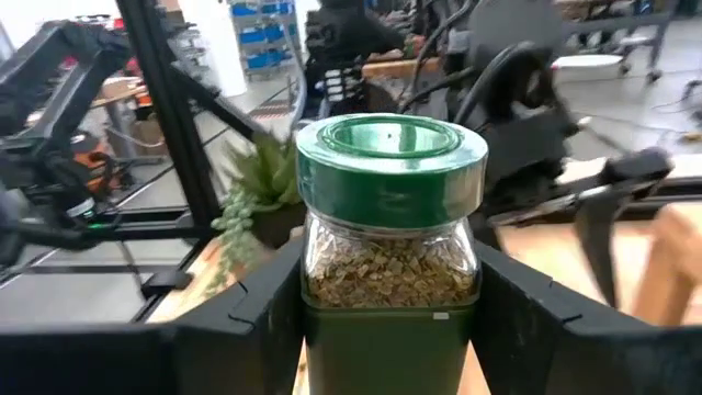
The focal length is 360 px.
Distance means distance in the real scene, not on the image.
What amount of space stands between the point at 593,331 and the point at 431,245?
0.03m

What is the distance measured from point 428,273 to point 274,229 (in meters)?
0.28

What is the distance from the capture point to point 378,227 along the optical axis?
7.1 cm

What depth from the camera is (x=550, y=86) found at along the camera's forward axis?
22.4cm

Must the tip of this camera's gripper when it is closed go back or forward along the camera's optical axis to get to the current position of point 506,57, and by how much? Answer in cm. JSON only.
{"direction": "forward", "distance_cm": 10.9}

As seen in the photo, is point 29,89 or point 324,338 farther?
point 29,89

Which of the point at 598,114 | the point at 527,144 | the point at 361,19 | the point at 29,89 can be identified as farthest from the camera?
the point at 598,114

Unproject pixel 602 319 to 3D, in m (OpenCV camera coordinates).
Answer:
(0.044, 0.021, 0.060)

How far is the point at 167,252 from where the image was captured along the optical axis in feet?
1.70

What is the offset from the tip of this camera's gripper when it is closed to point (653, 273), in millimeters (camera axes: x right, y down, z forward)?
(135, 18, 58)

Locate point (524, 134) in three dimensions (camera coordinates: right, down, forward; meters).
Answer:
(0.113, -0.041, 0.227)

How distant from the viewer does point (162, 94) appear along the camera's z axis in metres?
0.42

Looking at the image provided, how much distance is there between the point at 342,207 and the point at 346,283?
16 millimetres

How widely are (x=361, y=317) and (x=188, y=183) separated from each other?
0.45 m

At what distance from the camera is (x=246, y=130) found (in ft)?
1.38

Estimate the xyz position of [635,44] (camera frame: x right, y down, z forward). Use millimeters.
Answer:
(2832, -1519, 3462)

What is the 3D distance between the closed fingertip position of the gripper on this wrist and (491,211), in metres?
0.18

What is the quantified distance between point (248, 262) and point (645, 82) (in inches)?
174.86

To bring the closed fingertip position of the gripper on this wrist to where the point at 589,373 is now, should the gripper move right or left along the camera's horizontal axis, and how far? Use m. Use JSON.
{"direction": "right", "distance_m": 0.026}

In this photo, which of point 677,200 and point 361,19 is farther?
point 361,19

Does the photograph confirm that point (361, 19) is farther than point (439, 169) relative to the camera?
Yes

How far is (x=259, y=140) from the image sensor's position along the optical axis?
0.32 m

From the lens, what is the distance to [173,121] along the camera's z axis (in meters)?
0.43

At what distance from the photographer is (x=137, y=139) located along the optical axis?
298.2 cm

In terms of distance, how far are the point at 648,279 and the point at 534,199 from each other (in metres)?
0.10

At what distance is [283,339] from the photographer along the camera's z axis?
0.249ft

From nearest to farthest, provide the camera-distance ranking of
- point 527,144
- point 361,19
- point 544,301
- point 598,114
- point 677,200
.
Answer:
point 544,301, point 527,144, point 677,200, point 361,19, point 598,114
